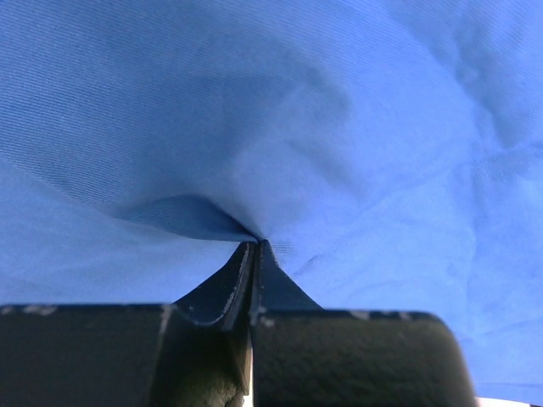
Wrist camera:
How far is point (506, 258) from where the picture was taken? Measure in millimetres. Approximately 196 millimetres.
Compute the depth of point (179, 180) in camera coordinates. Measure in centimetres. It's roughly 12.3 centimetres from the lens.
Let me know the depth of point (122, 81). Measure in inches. Point (122, 81) sits about 3.9 inches away.
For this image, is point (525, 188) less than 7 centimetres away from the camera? No
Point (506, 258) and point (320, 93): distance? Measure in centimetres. approx 16.5 centimetres
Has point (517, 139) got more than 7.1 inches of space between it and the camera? No
